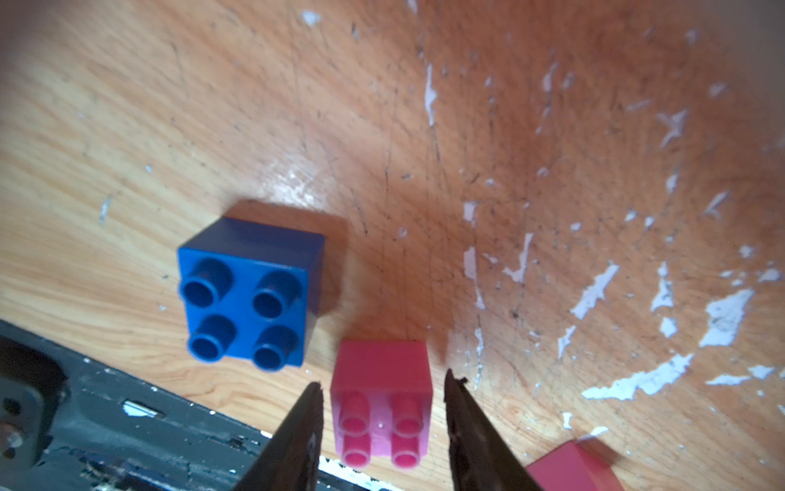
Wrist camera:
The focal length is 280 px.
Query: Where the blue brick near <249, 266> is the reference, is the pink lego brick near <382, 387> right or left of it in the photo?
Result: right
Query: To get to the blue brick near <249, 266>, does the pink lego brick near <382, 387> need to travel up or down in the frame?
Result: up
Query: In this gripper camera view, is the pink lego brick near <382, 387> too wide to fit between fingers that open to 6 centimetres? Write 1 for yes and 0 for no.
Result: 0
